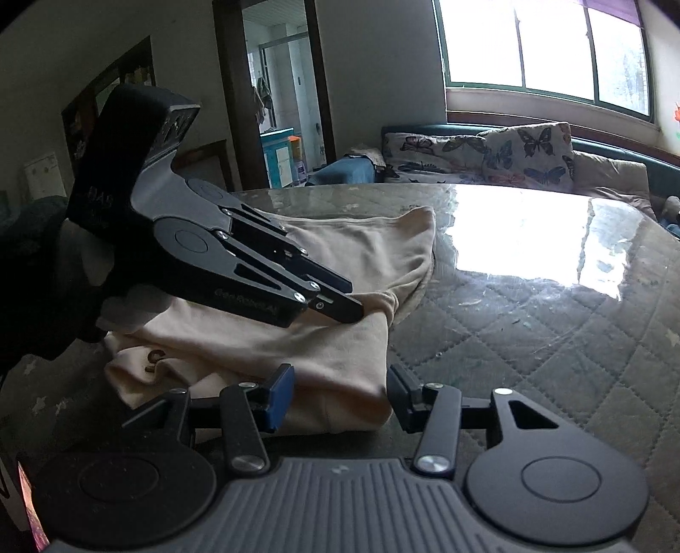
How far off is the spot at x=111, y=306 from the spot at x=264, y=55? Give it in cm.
approx 448.8 cm
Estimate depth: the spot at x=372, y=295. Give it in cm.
22.3 cm, roughly.
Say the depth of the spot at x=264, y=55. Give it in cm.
I'd estimate 317.8 cm.
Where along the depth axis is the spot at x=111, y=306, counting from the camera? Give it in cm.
Its depth is about 13.9 cm.
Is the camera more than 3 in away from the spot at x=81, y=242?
yes
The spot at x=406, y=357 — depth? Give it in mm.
It's 198 mm away.
